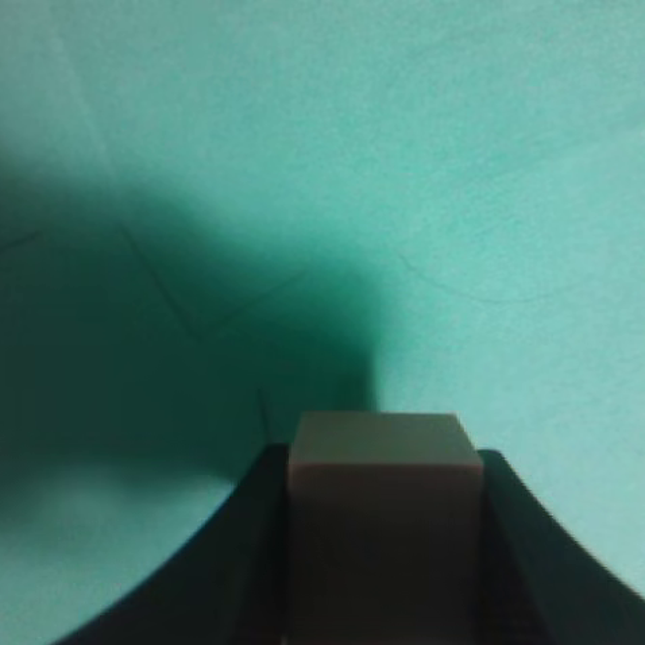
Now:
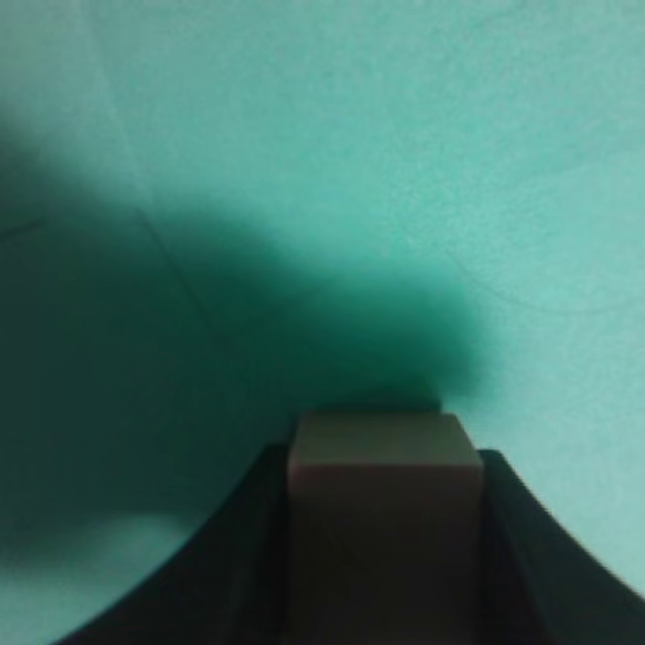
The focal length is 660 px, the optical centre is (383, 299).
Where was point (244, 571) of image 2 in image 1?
on the gripper
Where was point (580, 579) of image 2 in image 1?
on the gripper
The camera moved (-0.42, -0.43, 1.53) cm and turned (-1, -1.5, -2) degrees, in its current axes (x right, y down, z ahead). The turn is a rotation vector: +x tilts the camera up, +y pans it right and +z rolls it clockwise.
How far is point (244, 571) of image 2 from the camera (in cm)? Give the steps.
Same point in image 1: it moves with the camera, so can't triangulate
Depth by eye ≈ 7.7 cm
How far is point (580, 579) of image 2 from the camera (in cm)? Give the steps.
Same point in image 1: it moves with the camera, so can't triangulate
Depth by eye ≈ 7.7 cm
